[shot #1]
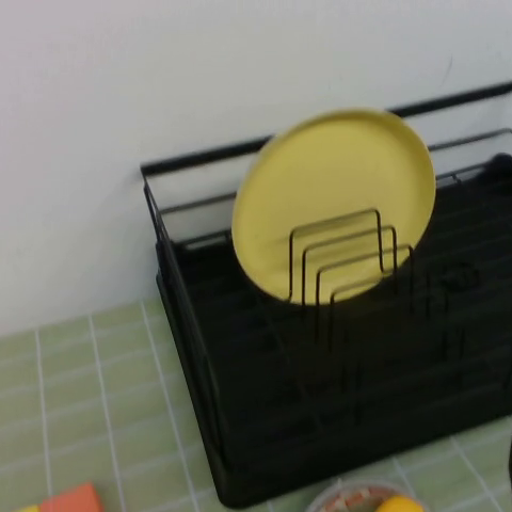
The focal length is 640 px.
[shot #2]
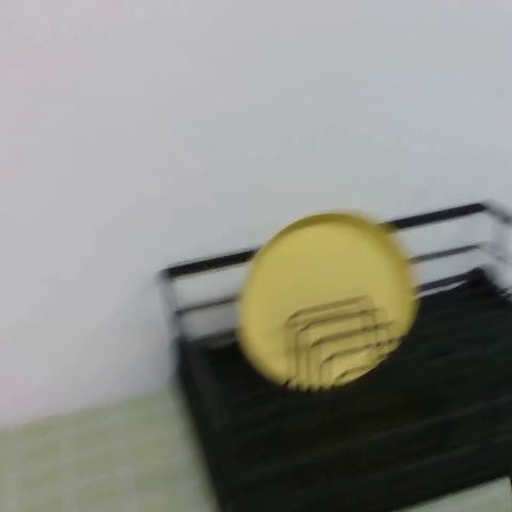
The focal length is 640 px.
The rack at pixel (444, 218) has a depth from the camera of 85 centimeters.
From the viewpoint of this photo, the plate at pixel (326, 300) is 69 centimeters away.
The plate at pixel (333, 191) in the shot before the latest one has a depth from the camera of 60 centimeters.
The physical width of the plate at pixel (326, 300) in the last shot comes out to 20 centimeters.
